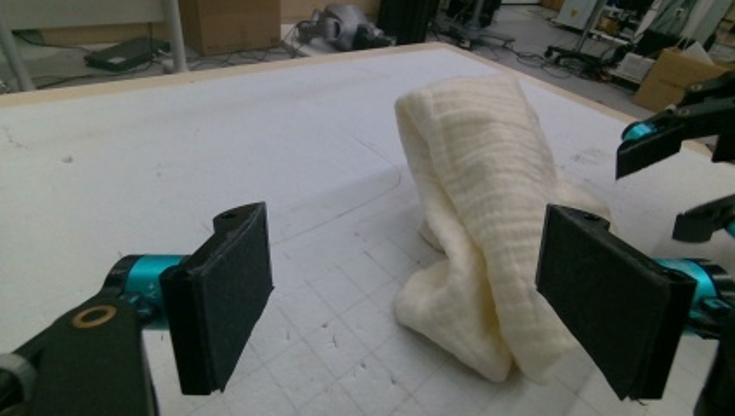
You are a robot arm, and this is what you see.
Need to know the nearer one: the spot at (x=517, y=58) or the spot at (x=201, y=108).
The spot at (x=201, y=108).

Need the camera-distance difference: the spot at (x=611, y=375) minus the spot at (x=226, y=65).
-2.02m.

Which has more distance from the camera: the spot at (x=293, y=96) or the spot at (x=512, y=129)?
The spot at (x=293, y=96).

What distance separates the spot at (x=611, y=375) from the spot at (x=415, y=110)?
0.16m.

